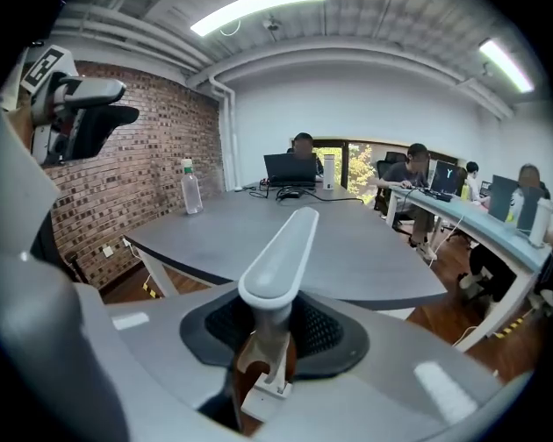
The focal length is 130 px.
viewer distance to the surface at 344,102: 57.1in
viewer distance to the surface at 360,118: 59.5in
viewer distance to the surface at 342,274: 6.4in
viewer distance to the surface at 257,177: 89.6in
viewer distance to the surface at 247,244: 9.9in
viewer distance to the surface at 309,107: 64.1in
